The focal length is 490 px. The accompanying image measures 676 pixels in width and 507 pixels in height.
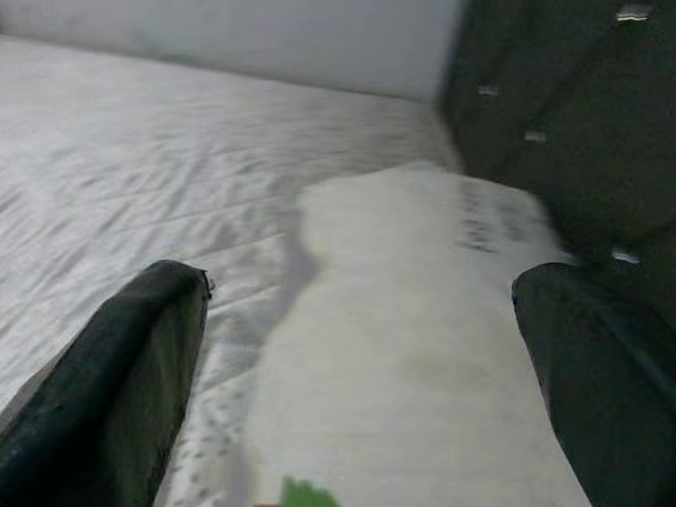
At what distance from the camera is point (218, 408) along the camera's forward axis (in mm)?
473

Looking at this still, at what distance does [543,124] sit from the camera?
0.64 m

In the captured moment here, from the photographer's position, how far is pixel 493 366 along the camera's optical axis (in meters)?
0.32

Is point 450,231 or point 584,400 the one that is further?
point 450,231

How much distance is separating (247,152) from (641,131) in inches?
26.30

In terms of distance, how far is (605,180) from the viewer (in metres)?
0.49

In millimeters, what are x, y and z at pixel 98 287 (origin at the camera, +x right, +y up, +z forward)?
(-286, -40, 574)

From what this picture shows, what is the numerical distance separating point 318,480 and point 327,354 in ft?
0.30

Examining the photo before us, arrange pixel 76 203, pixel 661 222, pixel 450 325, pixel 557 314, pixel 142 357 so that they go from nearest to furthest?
pixel 142 357 < pixel 557 314 < pixel 450 325 < pixel 661 222 < pixel 76 203

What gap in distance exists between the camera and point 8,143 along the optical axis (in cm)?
83.4

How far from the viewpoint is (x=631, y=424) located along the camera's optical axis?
6.9 cm

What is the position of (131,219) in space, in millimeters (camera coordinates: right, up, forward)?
(-300, 48, 697)

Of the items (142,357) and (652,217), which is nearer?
(142,357)

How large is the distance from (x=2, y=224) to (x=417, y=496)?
2.123 ft

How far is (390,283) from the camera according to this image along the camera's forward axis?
39.6 cm

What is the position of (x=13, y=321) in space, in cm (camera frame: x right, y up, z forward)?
(-34.7, -7.3, 51.1)

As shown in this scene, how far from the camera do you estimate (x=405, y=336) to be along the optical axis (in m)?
0.35

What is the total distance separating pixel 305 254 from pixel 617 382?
1.386 ft

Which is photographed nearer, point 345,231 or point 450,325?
point 450,325

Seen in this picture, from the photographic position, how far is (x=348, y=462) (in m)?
0.29

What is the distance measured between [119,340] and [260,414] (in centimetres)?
30.1

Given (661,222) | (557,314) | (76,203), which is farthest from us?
(76,203)

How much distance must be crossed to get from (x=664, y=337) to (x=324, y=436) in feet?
0.86
